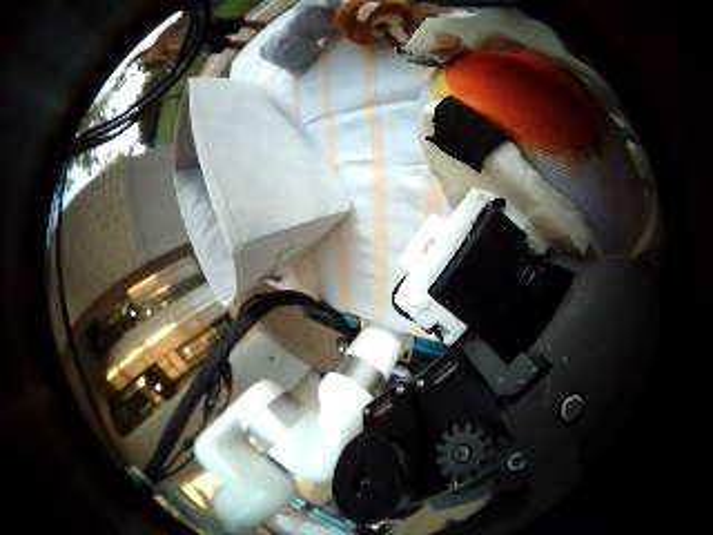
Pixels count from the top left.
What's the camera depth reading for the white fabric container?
Approx. 0.126 m.
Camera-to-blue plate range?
I can't answer that: there isn't a blue plate in the photo.
